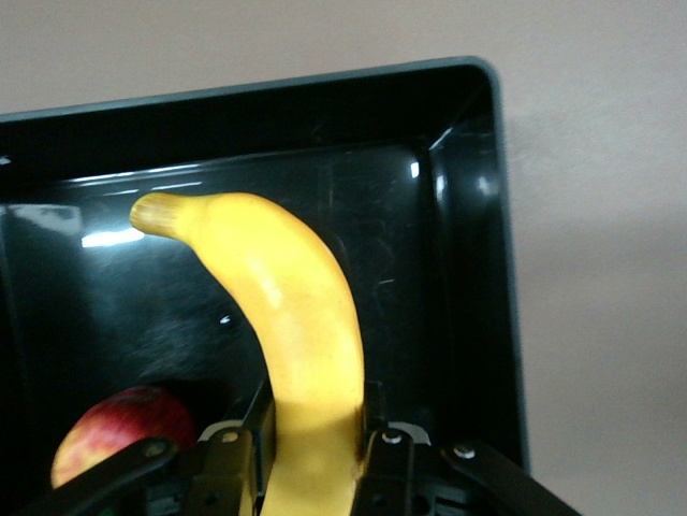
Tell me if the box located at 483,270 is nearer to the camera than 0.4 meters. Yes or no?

Yes

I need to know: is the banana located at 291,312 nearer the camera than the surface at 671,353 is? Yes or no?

Yes

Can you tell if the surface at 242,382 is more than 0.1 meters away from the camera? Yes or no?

Yes

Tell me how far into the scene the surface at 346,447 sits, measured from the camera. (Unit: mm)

136 millimeters

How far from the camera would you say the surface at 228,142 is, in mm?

238 millimeters

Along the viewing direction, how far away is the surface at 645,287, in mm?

280 millimeters

